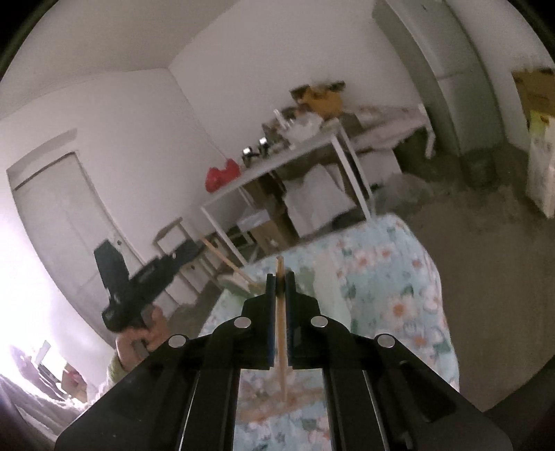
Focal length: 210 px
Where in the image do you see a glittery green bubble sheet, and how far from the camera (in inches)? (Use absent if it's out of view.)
absent
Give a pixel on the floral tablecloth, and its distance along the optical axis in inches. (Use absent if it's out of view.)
column 392, row 278, 14.2 inches
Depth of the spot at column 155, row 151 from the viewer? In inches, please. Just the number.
74.4
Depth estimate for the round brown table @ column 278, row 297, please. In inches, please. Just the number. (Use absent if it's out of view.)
absent
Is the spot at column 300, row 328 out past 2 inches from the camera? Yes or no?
yes
